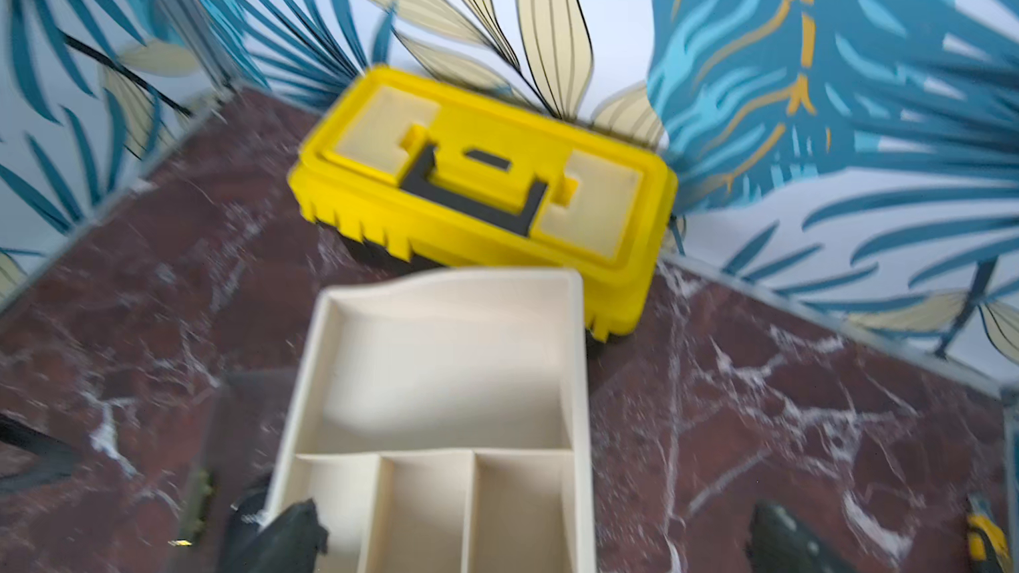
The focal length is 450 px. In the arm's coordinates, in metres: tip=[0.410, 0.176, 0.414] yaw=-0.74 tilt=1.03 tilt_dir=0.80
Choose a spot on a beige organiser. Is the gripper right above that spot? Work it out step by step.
Beige organiser: pixel (419, 378)
Spot straight below the gripper: (508, 563)
Error right in the picture: about -0.062 m
Error up in the picture: about 0.087 m
Picture right, in the arm's axes = (cos(yaw), sin(yaw)) = (cos(-0.74), sin(-0.74)) = (0.738, -0.674)
Picture up, in the arm's axes = (-sin(yaw), cos(yaw)) = (0.674, 0.738)
Move = error right * picture right + error up * picture up = -0.062 * (0.738, -0.674) + 0.087 * (0.674, 0.738) = (0.013, 0.106) m
Target = tip + move = (0.410, 0.176) + (0.013, 0.106) = (0.423, 0.282) m
Length of the move = sqrt(0.013^2 + 0.106^2) = 0.107 m
Lined up (within 0.02 m)? 0.107 >= 0.02, so no
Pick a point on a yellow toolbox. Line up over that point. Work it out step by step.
Yellow toolbox: pixel (437, 172)
Spot straight below the gripper: (508, 563)
Error right in the picture: about -0.081 m
Error up in the picture: about 0.297 m
Picture right, in the arm's axes = (cos(yaw), sin(yaw)) = (cos(-0.74), sin(-0.74)) = (0.738, -0.674)
Picture up, in the arm's axes = (-sin(yaw), cos(yaw)) = (0.674, 0.738)
Move = error right * picture right + error up * picture up = -0.081 * (0.738, -0.674) + 0.297 * (0.674, 0.738) = (0.140, 0.274) m
Target = tip + move = (0.410, 0.176) + (0.140, 0.274) = (0.550, 0.450) m
Length of the move = sqrt(0.140^2 + 0.274^2) = 0.308 m
Lined up before the move (within 0.02 m)? 0.308 >= 0.02, so no
